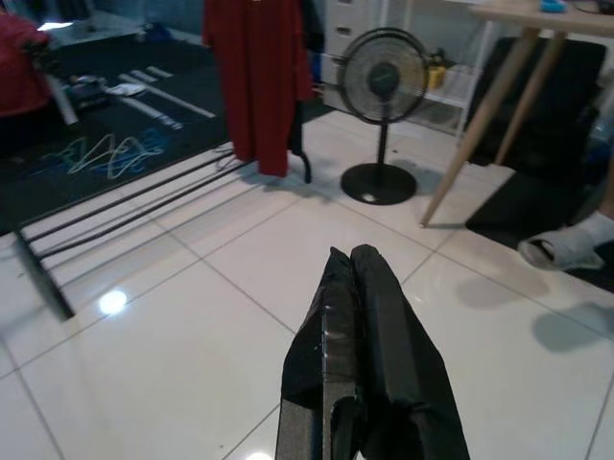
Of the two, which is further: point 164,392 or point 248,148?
point 248,148

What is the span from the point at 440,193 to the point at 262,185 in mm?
714

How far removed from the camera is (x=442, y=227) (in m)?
1.405

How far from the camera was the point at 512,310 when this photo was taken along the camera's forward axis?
111.9 cm

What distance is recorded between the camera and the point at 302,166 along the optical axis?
1.746m

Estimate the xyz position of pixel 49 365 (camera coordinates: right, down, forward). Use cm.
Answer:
(-66.5, 34.1, 100.3)

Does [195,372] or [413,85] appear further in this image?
[413,85]

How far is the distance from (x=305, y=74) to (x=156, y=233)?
74.8 centimetres

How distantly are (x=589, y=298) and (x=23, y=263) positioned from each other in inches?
69.17

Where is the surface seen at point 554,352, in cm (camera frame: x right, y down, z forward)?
(62.4, 31.1, 101.6)

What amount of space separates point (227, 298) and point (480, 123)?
0.878 meters

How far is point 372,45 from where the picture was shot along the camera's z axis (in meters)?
1.330

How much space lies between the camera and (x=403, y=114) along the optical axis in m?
1.355

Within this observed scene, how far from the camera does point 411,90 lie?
4.383 ft

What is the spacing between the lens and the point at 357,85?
137.8 cm

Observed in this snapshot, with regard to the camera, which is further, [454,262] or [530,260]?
[454,262]

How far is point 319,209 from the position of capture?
4.924 feet

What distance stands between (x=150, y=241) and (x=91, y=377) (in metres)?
0.507

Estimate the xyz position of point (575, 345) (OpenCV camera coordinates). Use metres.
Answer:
(0.685, 0.298, 1.031)

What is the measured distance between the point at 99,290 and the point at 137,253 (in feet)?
0.574

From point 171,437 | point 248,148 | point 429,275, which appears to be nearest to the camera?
point 171,437

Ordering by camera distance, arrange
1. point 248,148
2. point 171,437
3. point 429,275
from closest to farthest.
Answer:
1. point 171,437
2. point 429,275
3. point 248,148

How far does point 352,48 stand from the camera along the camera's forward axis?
1.321m
